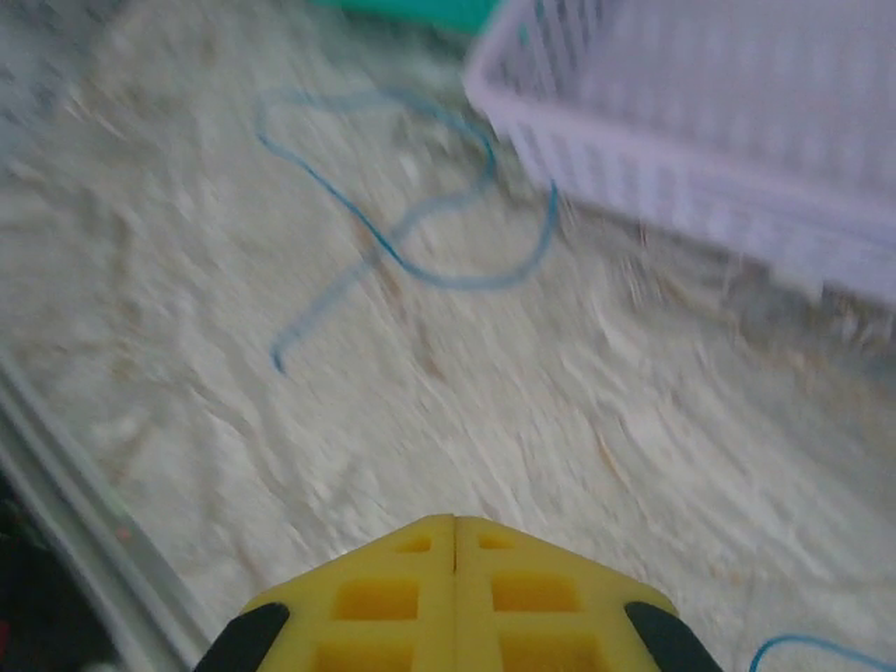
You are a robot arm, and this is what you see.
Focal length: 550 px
### If you counted objects on each side of the photo's vertical midline, which side's count, right or left, would include the white basket at pixel (725,122)?
right

### If the robot turns its camera a little to the right, does the white basket at pixel (725,122) move toward the middle of the view?
yes

### Which way, right or left, should the metal rail at pixel (160,633) be pushed, as seen from the camera, to bring it to the middle of the picture?
right

